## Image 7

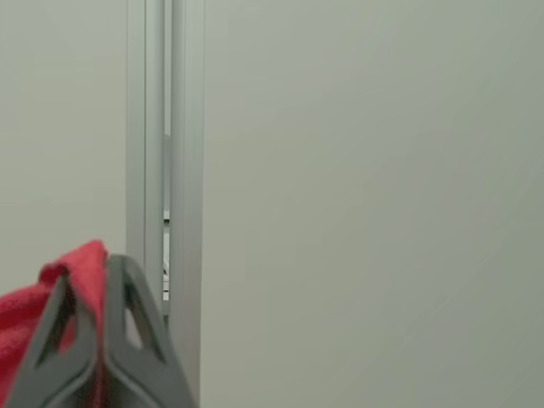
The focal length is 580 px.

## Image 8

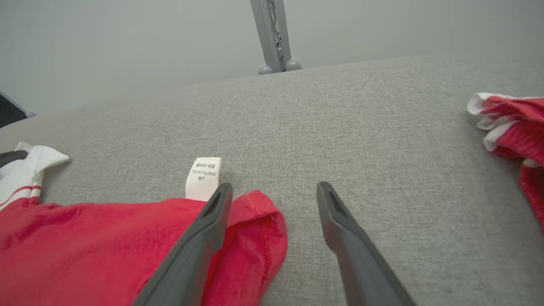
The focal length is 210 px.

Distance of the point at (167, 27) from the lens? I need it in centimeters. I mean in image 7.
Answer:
58.6 centimeters
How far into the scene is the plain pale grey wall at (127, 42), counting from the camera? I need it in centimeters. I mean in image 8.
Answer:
53.2 centimeters
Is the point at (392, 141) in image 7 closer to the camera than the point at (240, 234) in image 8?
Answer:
No
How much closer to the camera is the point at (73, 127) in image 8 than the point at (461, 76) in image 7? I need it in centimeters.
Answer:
29.4 centimeters
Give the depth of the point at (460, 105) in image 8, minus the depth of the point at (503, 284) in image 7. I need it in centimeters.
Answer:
-40.1 centimeters
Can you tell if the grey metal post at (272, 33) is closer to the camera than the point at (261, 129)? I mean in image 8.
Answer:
No
